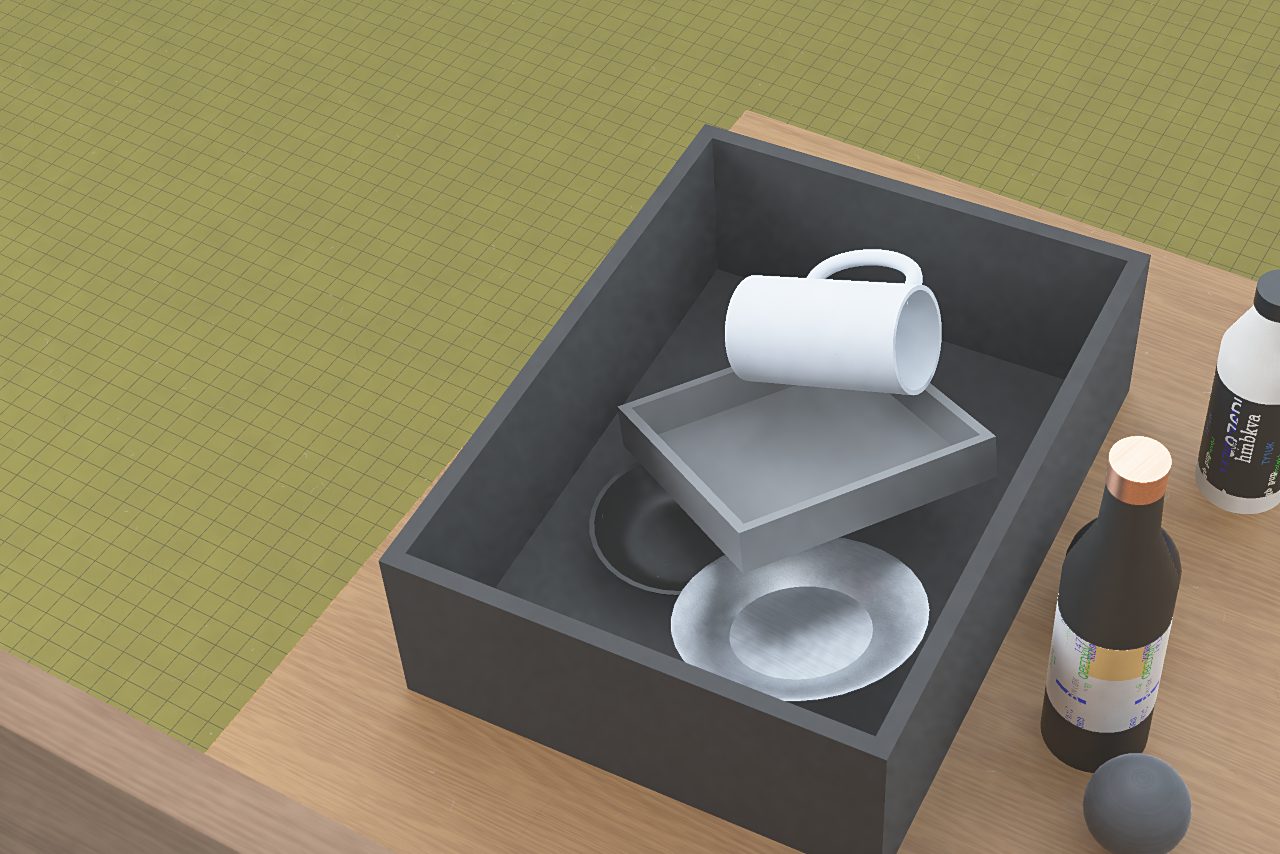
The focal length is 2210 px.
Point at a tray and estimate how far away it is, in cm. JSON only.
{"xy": [800, 458], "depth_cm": 134.4}
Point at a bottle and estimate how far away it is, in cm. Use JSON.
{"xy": [1113, 617], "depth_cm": 112.7}
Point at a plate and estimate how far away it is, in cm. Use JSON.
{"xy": [803, 620], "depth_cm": 127.3}
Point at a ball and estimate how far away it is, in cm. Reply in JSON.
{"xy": [1137, 805], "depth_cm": 115.4}
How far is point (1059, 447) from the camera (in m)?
1.259
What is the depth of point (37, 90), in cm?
265.5
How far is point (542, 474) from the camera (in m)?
1.347
